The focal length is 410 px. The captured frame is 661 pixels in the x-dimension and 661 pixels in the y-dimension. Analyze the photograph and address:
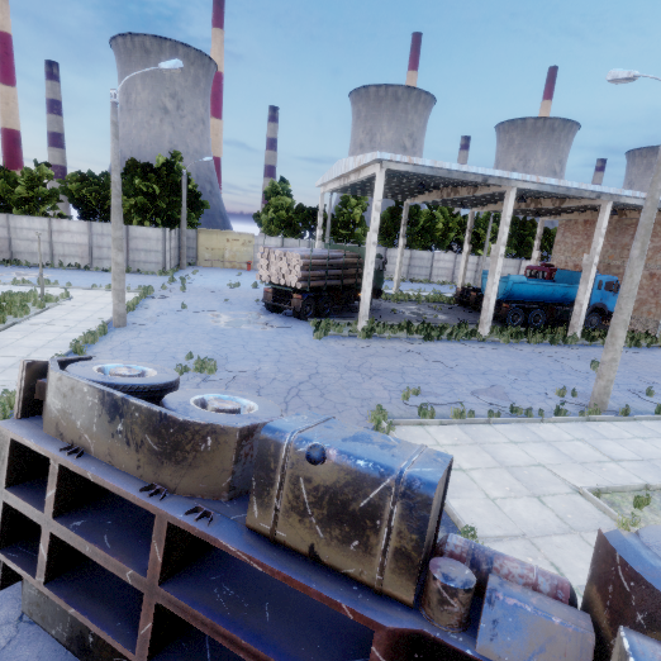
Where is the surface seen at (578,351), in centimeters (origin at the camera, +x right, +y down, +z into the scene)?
(1261, 106, 2060)

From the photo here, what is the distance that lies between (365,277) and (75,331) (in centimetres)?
1260

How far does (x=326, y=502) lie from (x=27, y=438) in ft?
11.0

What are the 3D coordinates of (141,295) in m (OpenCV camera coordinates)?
(-10.73, -1.98, 23.00)

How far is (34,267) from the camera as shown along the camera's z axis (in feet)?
101

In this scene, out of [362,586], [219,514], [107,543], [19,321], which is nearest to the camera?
[362,586]

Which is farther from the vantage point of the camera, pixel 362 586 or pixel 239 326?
pixel 239 326

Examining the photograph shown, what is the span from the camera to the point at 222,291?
28.2m

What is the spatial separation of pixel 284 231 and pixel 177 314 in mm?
33241

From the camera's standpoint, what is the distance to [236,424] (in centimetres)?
366

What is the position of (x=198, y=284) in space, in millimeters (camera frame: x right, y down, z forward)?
(-9957, -3491, 30531)

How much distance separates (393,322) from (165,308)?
12.3 m

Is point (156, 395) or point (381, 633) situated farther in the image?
point (156, 395)

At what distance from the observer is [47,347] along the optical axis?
13617mm

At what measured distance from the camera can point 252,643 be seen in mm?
2979

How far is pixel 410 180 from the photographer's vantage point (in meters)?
24.4

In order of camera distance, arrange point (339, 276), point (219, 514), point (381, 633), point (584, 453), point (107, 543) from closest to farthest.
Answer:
point (381, 633) → point (219, 514) → point (107, 543) → point (584, 453) → point (339, 276)

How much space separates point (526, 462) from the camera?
359 inches

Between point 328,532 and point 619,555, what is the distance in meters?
1.81

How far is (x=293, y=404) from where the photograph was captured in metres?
11.0

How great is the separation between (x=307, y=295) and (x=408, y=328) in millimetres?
5600

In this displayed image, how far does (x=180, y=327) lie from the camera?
17.8m

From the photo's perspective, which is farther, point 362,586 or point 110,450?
point 110,450
